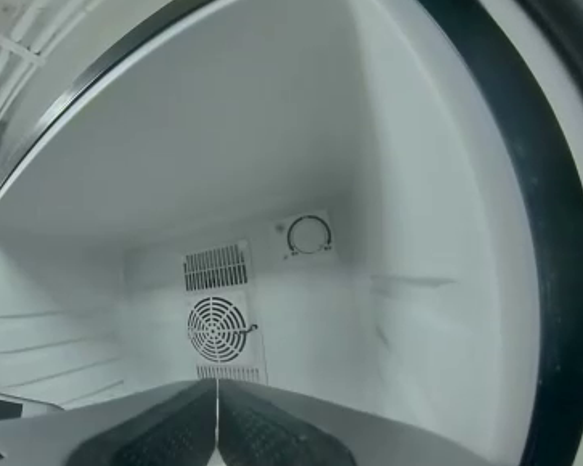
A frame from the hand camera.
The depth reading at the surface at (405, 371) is 11.3 cm.
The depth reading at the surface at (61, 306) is 20.5 cm.
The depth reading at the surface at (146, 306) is 29.3 cm.
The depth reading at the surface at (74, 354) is 20.3 cm.
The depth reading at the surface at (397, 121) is 7.8 cm.
